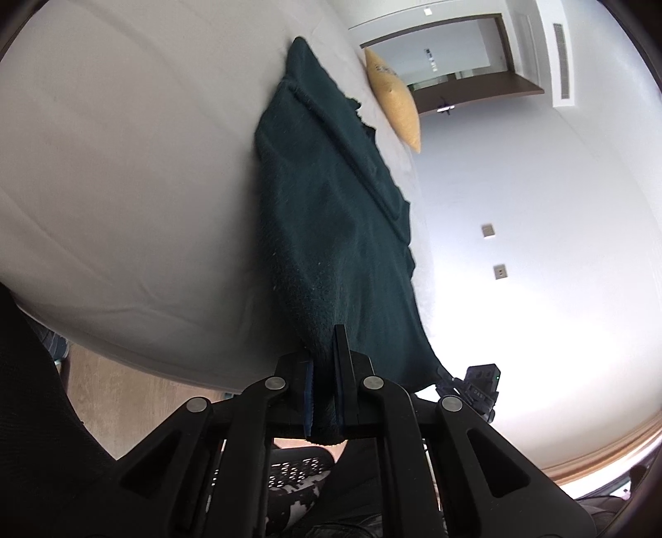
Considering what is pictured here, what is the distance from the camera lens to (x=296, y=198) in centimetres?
20.2

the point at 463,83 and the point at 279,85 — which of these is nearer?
the point at 279,85

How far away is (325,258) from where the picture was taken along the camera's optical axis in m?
0.214

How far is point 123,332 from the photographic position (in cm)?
9.3

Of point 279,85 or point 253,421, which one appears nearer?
point 253,421

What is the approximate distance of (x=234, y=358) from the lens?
142 millimetres

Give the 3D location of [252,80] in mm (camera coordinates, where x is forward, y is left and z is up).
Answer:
(190, 68, 184)

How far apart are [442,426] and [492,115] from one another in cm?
286.6

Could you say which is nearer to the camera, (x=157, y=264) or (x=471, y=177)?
(x=157, y=264)

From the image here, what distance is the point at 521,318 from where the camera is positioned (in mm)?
1330

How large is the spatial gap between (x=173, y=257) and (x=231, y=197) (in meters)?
0.060

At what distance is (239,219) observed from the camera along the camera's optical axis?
0.161 m

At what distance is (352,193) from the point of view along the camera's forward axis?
1.035 ft

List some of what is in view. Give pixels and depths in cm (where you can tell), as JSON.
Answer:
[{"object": "white bed", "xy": [123, 186], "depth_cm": 9.2}, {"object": "dark green knit garment", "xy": [343, 231], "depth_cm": 25.8}, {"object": "wooden floor", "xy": [123, 380]}]

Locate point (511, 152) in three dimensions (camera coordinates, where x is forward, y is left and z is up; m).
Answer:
(1.620, -1.663, 1.047)

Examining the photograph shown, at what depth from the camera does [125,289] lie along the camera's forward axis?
0.310 feet

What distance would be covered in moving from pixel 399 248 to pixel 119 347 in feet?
1.453

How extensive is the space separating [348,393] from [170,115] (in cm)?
17.3
